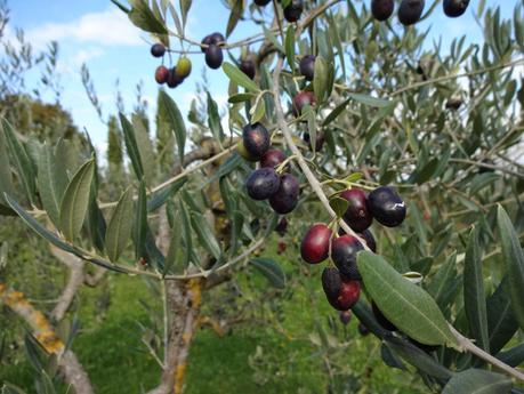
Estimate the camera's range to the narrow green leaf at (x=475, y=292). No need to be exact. 310 mm
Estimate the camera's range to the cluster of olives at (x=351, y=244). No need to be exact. 316 mm
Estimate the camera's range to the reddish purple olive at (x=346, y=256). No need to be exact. 316 mm
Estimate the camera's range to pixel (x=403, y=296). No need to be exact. 278 mm
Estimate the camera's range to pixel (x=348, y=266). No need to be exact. 317 mm
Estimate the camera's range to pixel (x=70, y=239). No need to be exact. 365 mm
